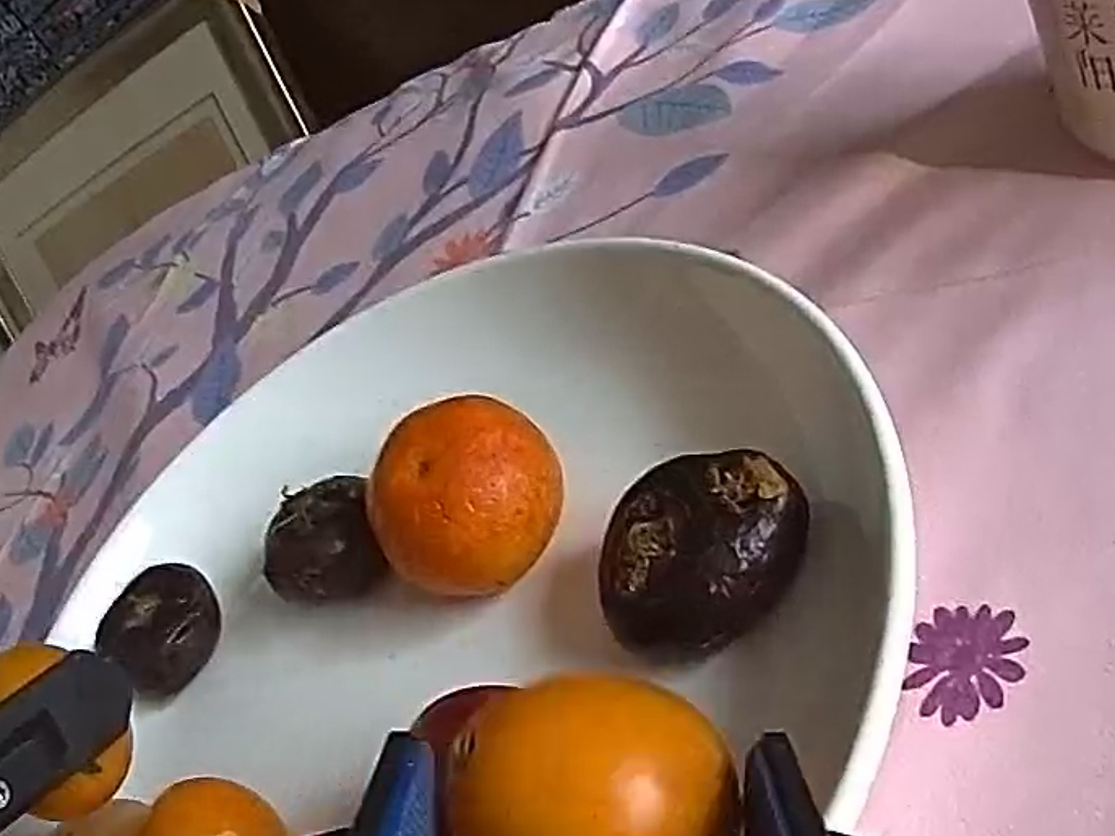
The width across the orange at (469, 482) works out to 4.3 centimetres.
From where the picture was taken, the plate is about 25.7 centimetres away.
